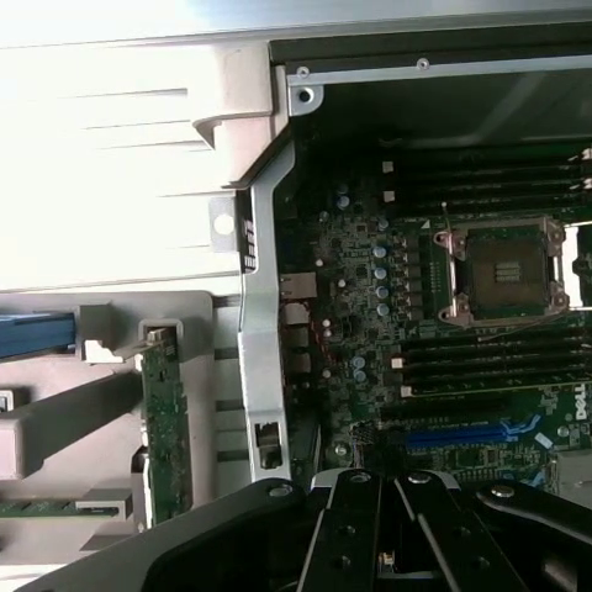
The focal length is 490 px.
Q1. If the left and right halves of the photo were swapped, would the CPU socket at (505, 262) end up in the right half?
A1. no

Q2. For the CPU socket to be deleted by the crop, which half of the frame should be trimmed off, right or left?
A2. right

